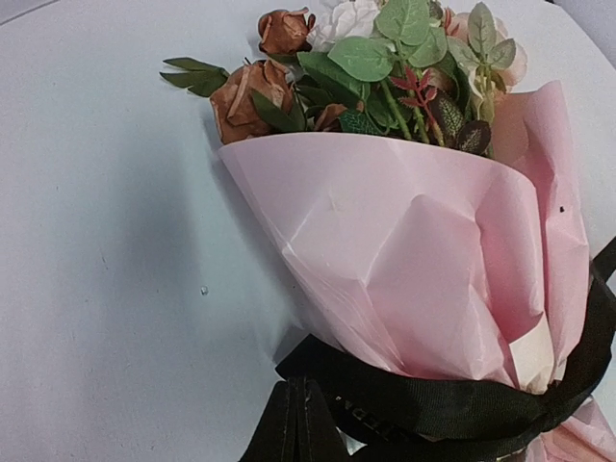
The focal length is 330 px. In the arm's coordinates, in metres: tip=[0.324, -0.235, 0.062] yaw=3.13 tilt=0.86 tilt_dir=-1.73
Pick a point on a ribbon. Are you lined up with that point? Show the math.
Ribbon: at (462, 403)
Going straight down, the gripper lands at: (281, 378)
Gap right in the image ≈ 0.068 m
Gap up in the image ≈ -0.013 m
Image right, in the arm's axes = (cos(yaw), sin(yaw)) = (cos(3.13), sin(3.13)) = (-1.000, 0.012)
Image up, in the arm's axes = (-sin(yaw), cos(yaw)) = (-0.012, -1.000)
Move = gap right · image right + gap up · image up = 0.068 · (-1.000, 0.012) + (-0.013) · (-0.012, -1.000) = (-0.068, 0.014) m
Target = tip + move = (0.324, -0.235) + (-0.068, 0.014) = (0.256, -0.221) m
Distance to move = √((-0.068)² + 0.014²) = 0.069 m
Lined up (within 0.02 m)? 0.069 ≥ 0.02, so no
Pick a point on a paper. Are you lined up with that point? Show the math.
Paper: at (405, 242)
Going straight down, the gripper lands at: (281, 378)
Gap right in the image ≈ 0.045 m
Gap up in the image ≈ 0.056 m
Image right, in the arm's axes = (cos(yaw), sin(yaw)) = (cos(3.13), sin(3.13)) = (-1.000, 0.012)
Image up, in the arm's axes = (-sin(yaw), cos(yaw)) = (-0.012, -1.000)
Move = gap right · image right + gap up · image up = 0.045 · (-1.000, 0.012) + 0.056 · (-0.012, -1.000) = (-0.046, -0.055) m
Target = tip + move = (0.324, -0.235) + (-0.046, -0.055) = (0.278, -0.290) m
Distance to move = √((-0.046)² + (-0.055)²) = 0.072 m
Lined up (within 0.02 m)? 0.072 ≥ 0.02, so no
